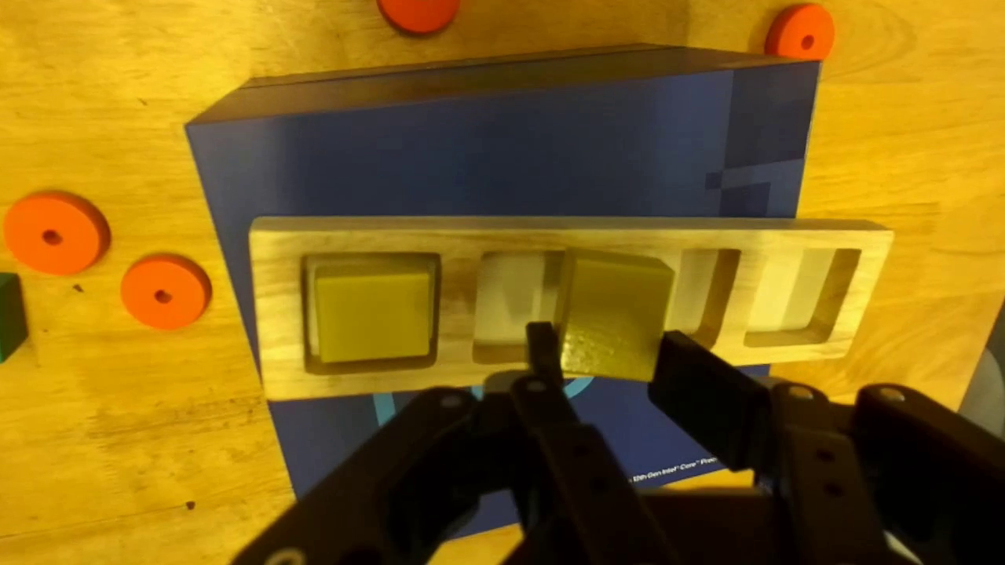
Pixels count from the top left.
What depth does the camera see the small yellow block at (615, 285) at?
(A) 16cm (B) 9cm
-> (A)
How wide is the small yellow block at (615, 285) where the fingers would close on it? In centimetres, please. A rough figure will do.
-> 3cm
